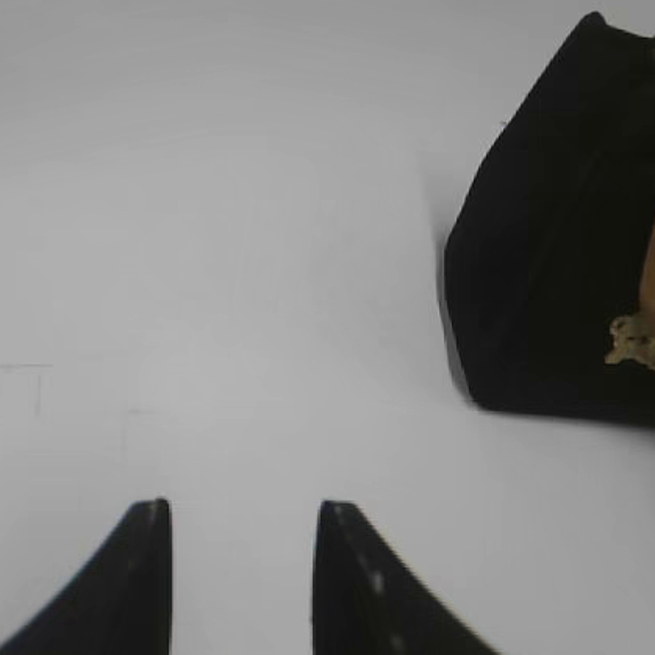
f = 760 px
> Measure the gap from the fingertips to the faint pencil square at (21, 393). Give it in millimeters.
About 334mm
> What lateral offset separates the black bag at (580, 249) from the gripper's fingertips (millimeters)?
Right by 150mm
> How far must the jaws travel forward to reach the level of the black bag at (580, 249) (millimeters)?
About 234mm
